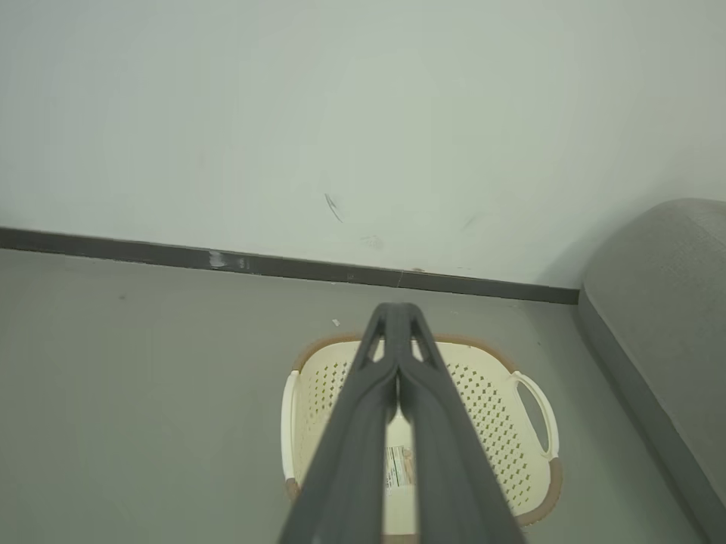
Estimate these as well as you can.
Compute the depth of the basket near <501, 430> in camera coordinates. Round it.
Roughly 0.47 m from the viewpoint.

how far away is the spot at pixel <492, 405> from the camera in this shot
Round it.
Somewhere near 0.49 m.

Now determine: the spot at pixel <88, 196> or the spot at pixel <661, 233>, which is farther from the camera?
Farther: the spot at pixel <88, 196>

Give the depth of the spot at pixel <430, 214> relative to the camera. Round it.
0.66 m from the camera.

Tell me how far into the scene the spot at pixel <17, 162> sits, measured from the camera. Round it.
0.58 m.

